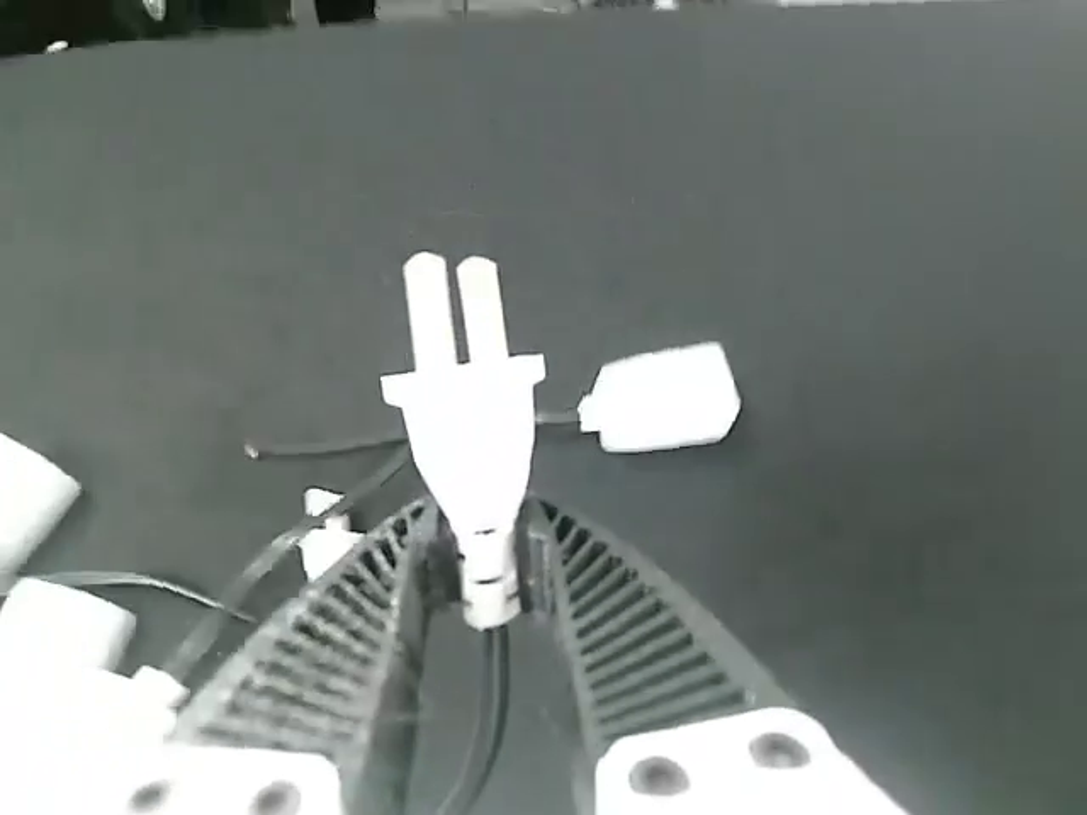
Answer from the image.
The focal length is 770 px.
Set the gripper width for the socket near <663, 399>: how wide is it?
3.7 centimetres
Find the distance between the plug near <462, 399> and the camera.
11.0 centimetres
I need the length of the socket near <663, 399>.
6.0 centimetres
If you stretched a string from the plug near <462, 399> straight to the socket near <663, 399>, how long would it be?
18.4 centimetres
